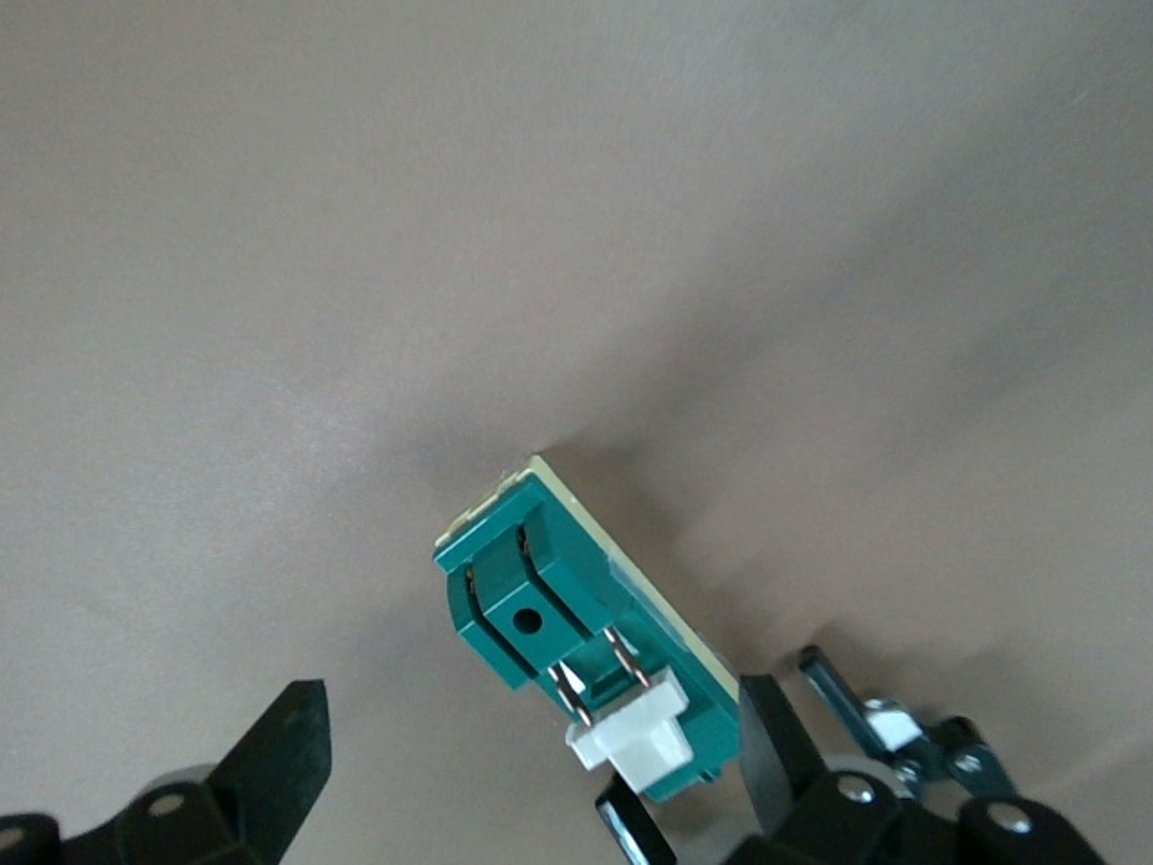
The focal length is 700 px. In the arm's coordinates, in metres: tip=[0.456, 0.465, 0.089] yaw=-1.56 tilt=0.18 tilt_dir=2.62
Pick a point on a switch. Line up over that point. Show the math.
Switch: at (571, 631)
Spot straight below the gripper: (555, 602)
Gap right in the picture ≈ 0.005 m
Gap up in the picture ≈ -0.009 m
Picture right, in the arm's axes = (cos(yaw), sin(yaw)) = (cos(-1.56), sin(-1.56)) = (0.011, -1.000)
Picture up, in the arm's axes = (-sin(yaw), cos(yaw)) = (1.000, 0.011)
Move = gap right × picture right + gap up × picture up = 0.005 × (0.011, -1.000) + (-0.009) × (1.000, 0.011) = (-0.009, -0.005) m
Goal = tip + move = (0.456, 0.465) + (-0.009, -0.005) = (0.447, 0.460) m
Distance to move = √((-0.009)² + (-0.005)²) = 0.010 m
Already lined up (within 0.02 m)? 0.010 < 0.02, so yes
